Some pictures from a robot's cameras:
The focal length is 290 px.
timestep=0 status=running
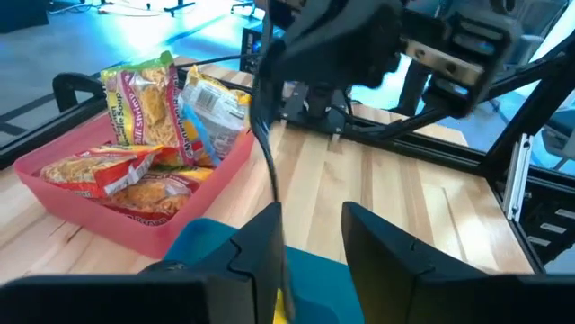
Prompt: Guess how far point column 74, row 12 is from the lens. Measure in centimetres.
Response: 323.8 centimeters

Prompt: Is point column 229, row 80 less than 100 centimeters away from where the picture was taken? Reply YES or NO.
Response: YES

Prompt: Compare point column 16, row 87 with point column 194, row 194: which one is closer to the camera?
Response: point column 194, row 194

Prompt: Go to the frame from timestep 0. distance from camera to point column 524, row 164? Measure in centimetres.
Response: 49.9 centimeters

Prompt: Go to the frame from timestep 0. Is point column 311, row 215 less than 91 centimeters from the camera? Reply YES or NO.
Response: YES

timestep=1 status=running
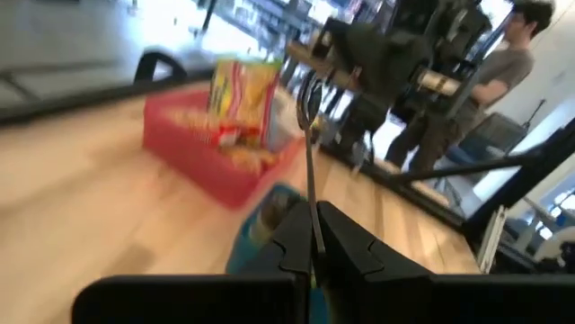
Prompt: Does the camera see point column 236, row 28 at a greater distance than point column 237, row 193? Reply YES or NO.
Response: YES

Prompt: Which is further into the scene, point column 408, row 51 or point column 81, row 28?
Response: point column 81, row 28

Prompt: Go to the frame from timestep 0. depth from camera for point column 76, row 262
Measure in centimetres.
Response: 29.9 centimeters

